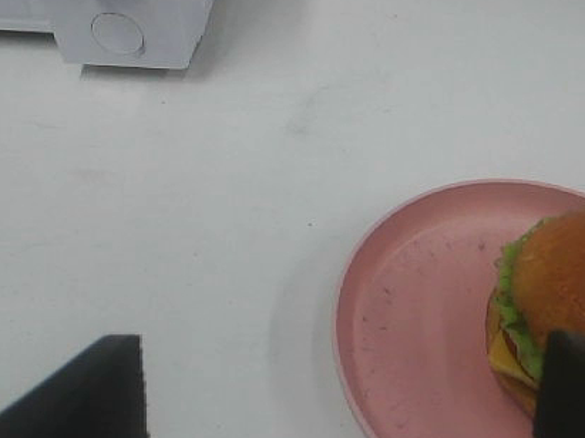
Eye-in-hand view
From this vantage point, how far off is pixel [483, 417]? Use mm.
Roughly 360 millimeters
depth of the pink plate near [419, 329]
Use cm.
Roughly 39.4 centimeters
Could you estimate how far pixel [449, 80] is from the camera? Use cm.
Roughly 53.5 centimeters
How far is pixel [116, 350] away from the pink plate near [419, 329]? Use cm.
Roughly 30.3 centimeters
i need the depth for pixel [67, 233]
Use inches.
Roughly 17.8 inches
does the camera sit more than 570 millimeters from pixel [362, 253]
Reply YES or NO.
NO
